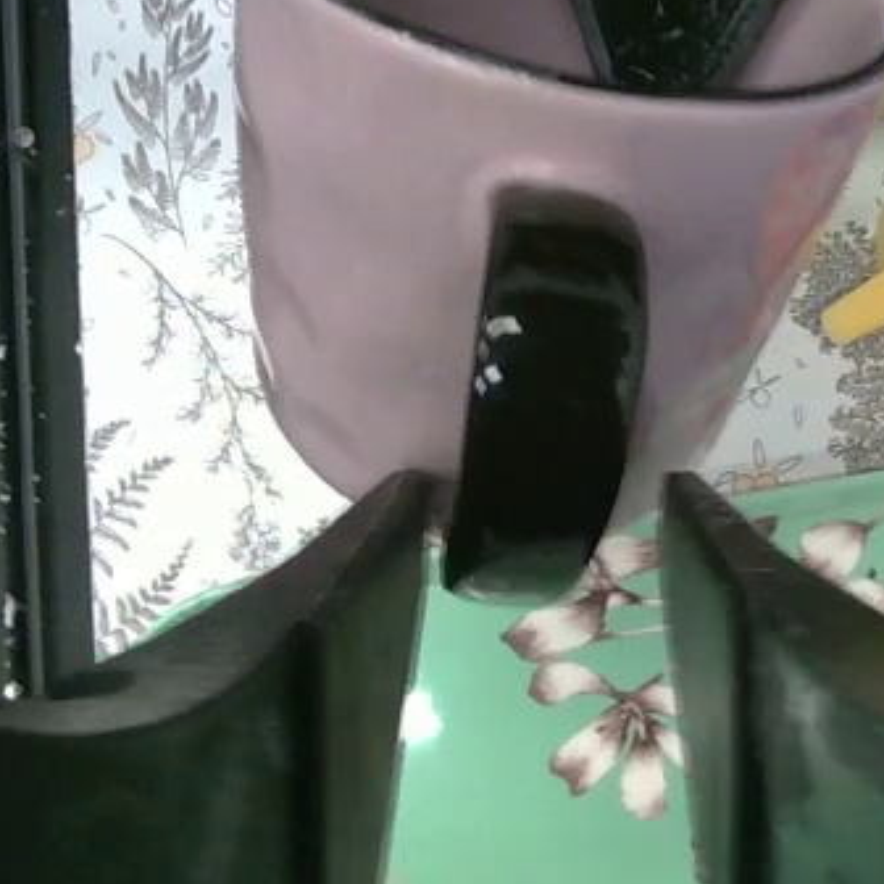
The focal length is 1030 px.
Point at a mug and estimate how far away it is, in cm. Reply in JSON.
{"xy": [522, 267], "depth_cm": 10.3}
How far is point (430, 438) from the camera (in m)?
0.14
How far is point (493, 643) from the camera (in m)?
0.34
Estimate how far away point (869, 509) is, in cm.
35.8
